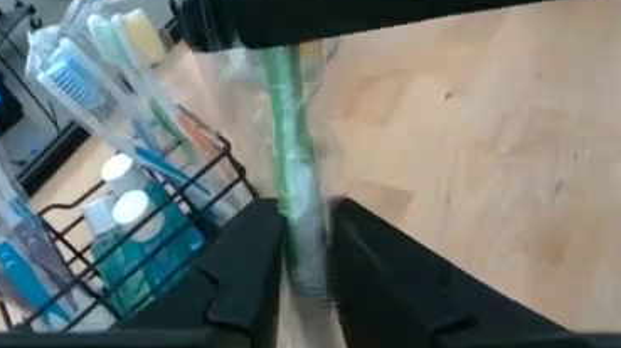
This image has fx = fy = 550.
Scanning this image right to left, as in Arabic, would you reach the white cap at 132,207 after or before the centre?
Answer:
after
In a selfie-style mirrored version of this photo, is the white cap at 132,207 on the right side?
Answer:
yes
